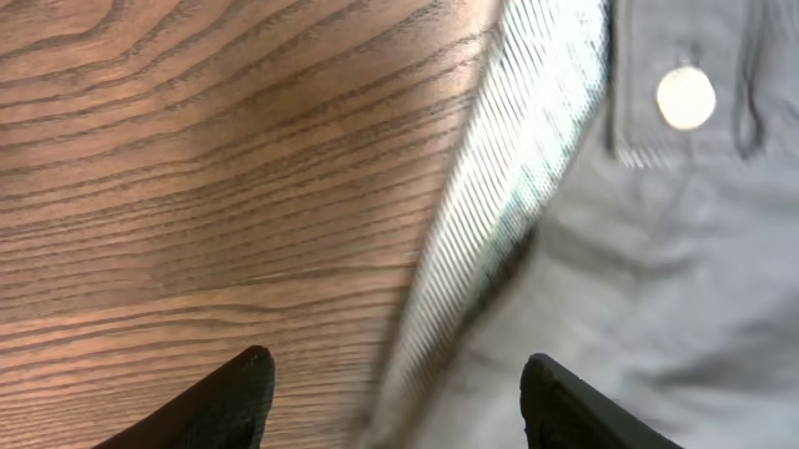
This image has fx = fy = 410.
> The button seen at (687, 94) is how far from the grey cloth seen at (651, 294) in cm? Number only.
7.5
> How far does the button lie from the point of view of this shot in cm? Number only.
13.3
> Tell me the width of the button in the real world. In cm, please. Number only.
1.8
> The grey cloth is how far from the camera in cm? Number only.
15.7
